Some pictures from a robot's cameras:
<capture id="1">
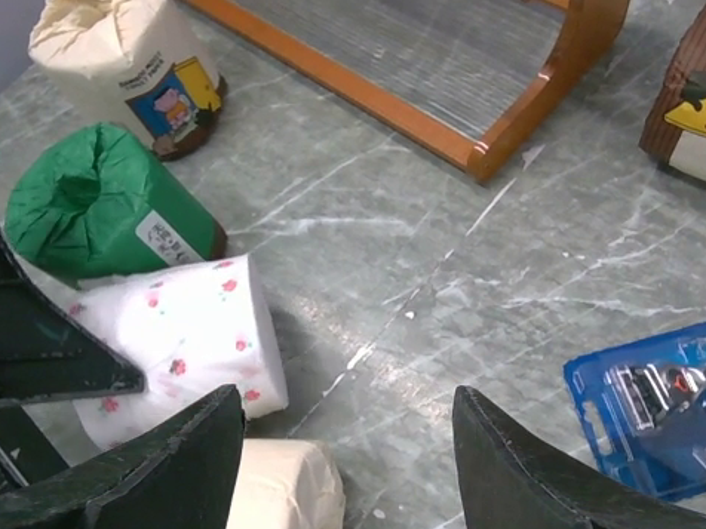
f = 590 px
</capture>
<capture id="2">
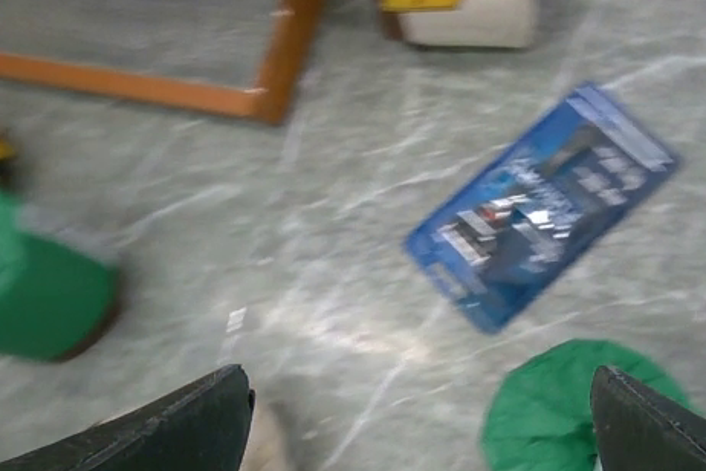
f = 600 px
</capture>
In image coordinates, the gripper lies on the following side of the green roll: right.
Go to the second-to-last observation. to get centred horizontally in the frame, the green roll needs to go right.
